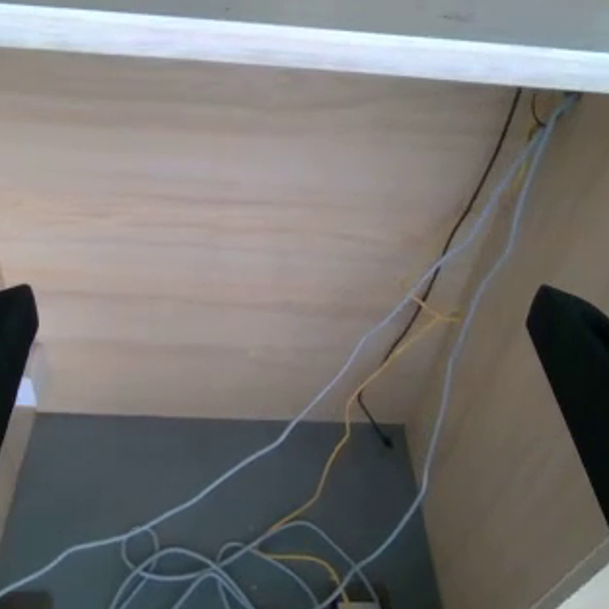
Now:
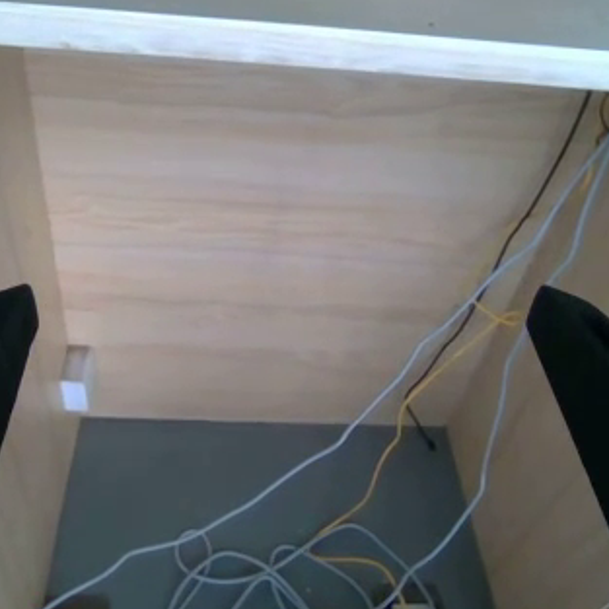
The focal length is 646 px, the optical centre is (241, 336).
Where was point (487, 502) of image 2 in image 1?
[432, 500]
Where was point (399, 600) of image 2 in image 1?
[343, 597]
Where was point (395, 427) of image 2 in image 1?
[344, 423]
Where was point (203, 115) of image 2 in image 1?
[132, 109]
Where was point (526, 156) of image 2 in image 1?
[463, 151]
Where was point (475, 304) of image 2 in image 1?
[418, 301]
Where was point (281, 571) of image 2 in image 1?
[226, 567]
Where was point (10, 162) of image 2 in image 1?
out of view
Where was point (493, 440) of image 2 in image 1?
[442, 438]
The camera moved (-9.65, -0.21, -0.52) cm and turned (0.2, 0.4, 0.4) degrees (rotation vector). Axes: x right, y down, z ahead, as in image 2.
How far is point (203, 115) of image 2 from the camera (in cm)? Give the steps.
In image 1: (132, 109)
Lens distortion: small
With the camera's turn undone = (132, 109) rotated by (-0.2, -0.4, -0.4) degrees = (126, 112)
Shift in x = 126 - 203 = -77 px
Pixels from centre = 126 - 241 = -115 px
Depth = (focal length × move right - pixels from centre × move ahead) / shift = (646 × (-9.65) - (-115) × (-0.52)) / (-77) = (-6233.9 - 59.8) / (-77) = -6293.7 / (-77) = 81.7 cm
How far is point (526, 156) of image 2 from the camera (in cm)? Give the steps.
In image 1: (463, 151)
Lens distortion: small
With the camera's turn undone = (463, 151) rotated by (-0.2, -0.4, -0.4) degrees = (456, 152)
Shift in x = 456 - 526 = -70 px
Pixels from centre = 456 - 241 = 215 px
Depth = (focal length × move right - pixels from centre × move ahead) / shift = (646 × (-9.65) - 215 × (-0.52)) / (-70) = (-6233.9 - (-111.8)) / (-70) = -6122.1 / (-70) = 87.5 cm
